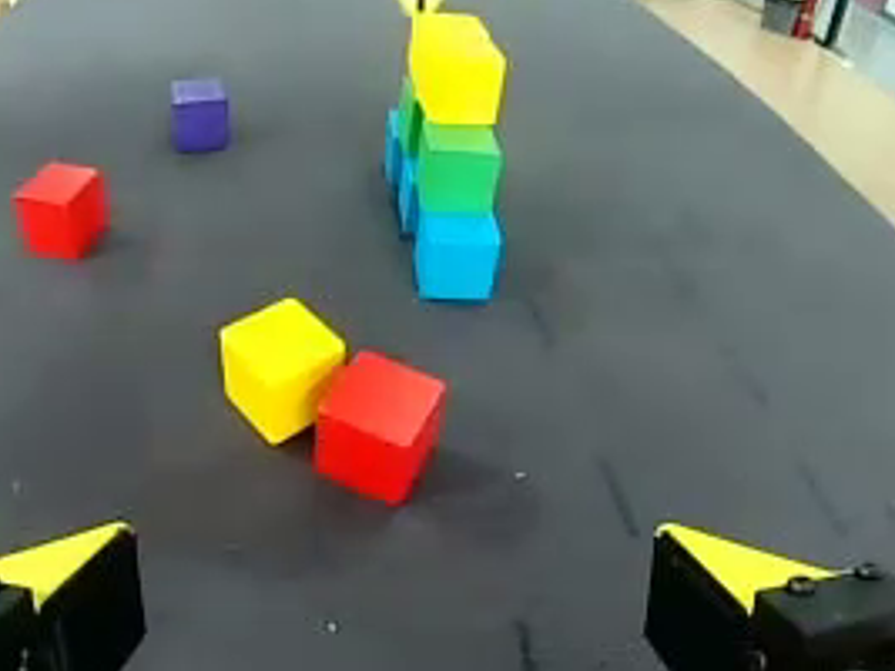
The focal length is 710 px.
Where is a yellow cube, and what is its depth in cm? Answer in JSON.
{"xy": [283, 353], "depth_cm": 21.6}
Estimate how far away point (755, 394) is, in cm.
27.0
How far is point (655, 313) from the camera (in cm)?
30.5
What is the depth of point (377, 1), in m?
0.62
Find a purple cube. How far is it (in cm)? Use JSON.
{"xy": [202, 95], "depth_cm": 36.0}
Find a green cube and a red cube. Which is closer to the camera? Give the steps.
Green cube: at (460, 159), depth ≈ 27.7 cm
Red cube: at (380, 414), depth ≈ 20.3 cm
Depths: 20.3 < 27.7
Closer to the camera: red cube
